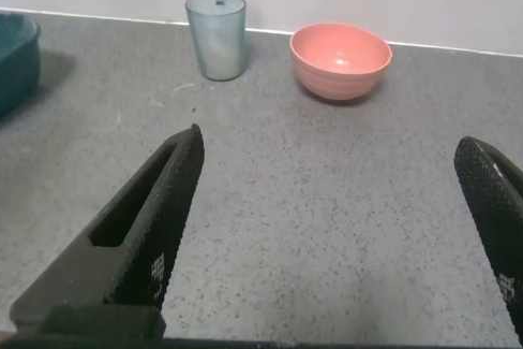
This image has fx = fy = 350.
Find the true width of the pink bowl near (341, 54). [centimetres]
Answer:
13.8cm.
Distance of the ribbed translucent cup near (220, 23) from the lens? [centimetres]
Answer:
47.0cm.
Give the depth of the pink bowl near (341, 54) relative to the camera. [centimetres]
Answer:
56.8cm.
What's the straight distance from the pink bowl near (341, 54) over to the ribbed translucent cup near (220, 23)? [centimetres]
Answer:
20.1cm.
